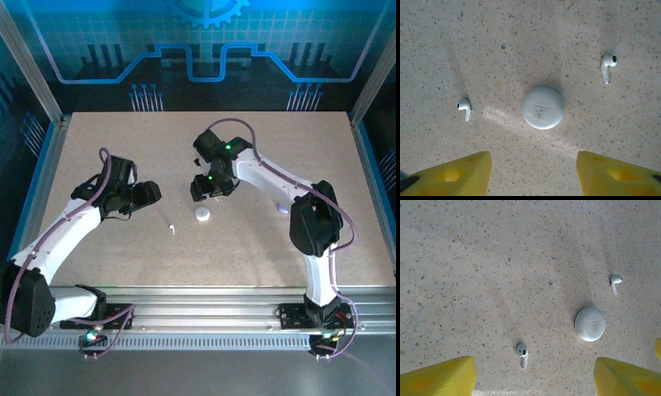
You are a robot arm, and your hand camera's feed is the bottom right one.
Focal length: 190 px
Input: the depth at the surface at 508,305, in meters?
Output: 0.229 meters
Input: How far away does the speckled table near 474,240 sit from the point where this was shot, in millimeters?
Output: 208 millimeters
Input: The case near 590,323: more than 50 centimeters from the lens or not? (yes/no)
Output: no
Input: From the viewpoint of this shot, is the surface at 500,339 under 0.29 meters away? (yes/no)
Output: yes
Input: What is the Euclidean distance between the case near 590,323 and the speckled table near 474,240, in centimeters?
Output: 18.4 centimeters
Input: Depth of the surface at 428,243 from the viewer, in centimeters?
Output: 18.9 centimeters
